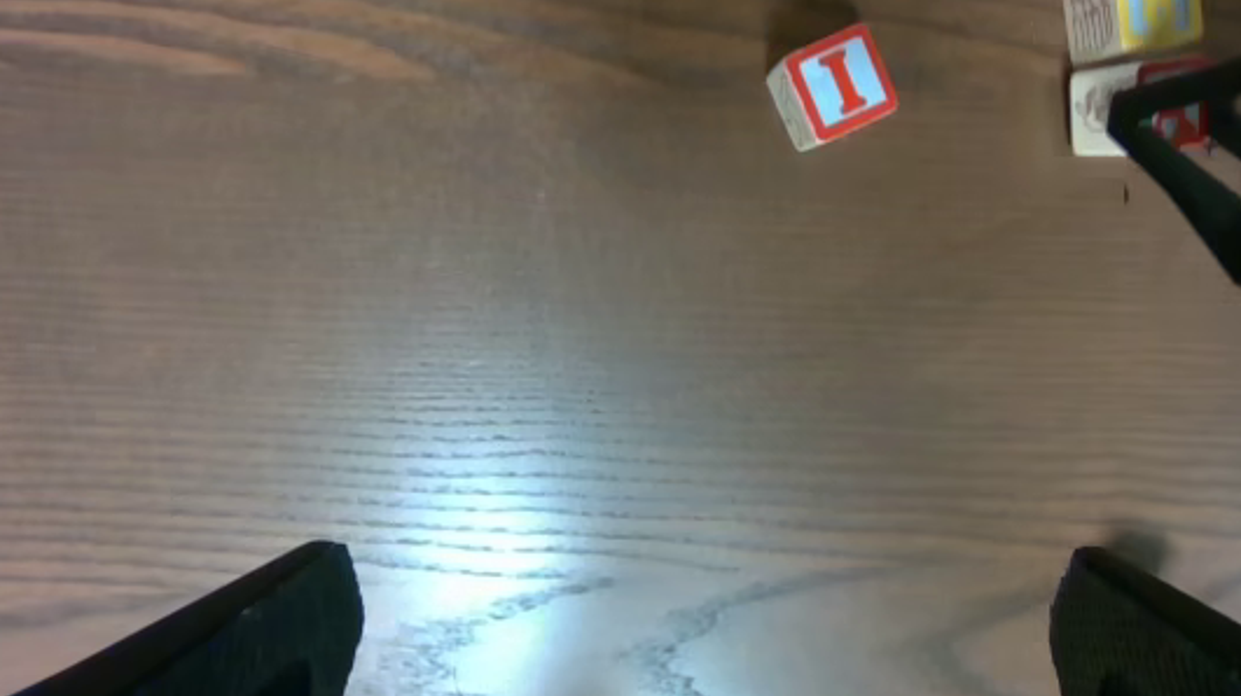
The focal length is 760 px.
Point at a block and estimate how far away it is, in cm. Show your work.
Pixel: (830, 89)
Endpoints: (778, 111), (883, 65)
Size in pixels = sqrt((883 - 778)^2 + (111 - 65)^2) = 115 px
True size: about 3.7 cm
Distance from the camera = focal length * true size / size in pixels = 760 * 3.7 / 115 = 24.5 cm
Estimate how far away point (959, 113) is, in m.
0.278
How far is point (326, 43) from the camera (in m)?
0.253
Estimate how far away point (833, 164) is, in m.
0.276
